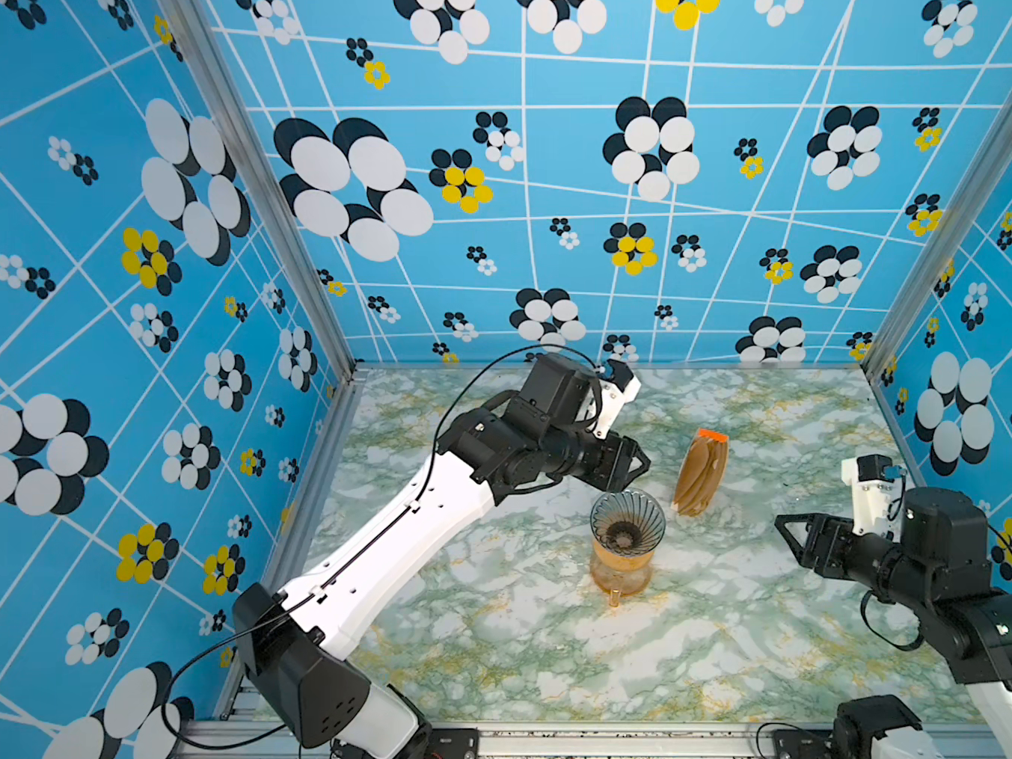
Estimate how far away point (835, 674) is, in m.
0.82
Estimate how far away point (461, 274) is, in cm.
109.4
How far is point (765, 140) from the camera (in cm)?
90.3
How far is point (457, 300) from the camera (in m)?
1.15
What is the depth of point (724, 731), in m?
0.79
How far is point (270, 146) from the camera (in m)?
0.89
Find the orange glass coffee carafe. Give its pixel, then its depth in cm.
(627, 583), 91.6 cm
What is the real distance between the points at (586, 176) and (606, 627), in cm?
75.0
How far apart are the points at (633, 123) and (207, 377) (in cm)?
76.2
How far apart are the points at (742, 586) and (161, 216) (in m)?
1.01
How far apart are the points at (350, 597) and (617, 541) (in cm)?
50.3
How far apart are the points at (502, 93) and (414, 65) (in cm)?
13.2
